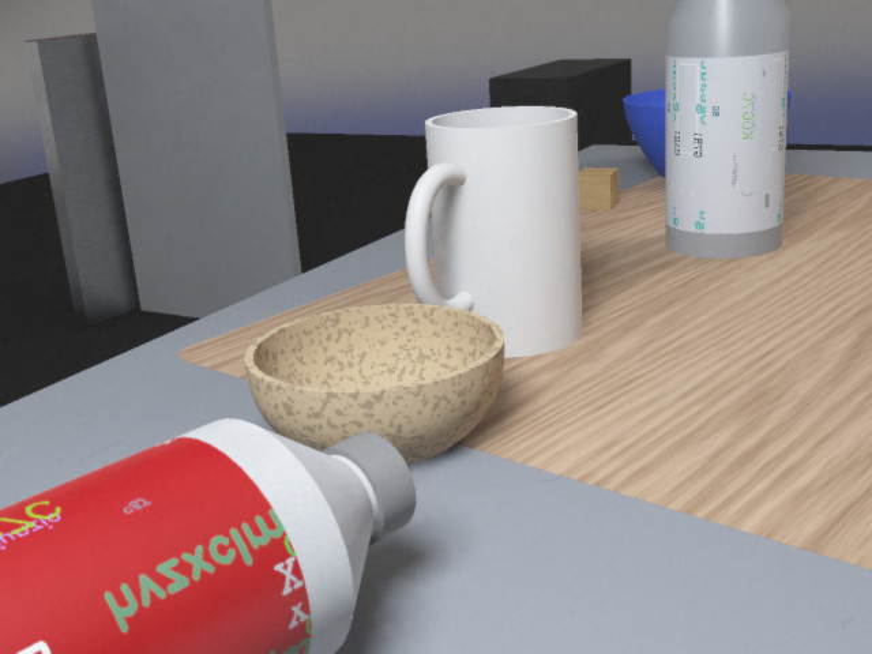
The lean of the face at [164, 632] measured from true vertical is 20 deg.
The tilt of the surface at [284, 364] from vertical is 14 deg.
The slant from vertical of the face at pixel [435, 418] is 15 deg.
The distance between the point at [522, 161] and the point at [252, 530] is 27cm.
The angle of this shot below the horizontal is 19 deg.
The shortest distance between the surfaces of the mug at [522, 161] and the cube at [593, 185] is 23cm.
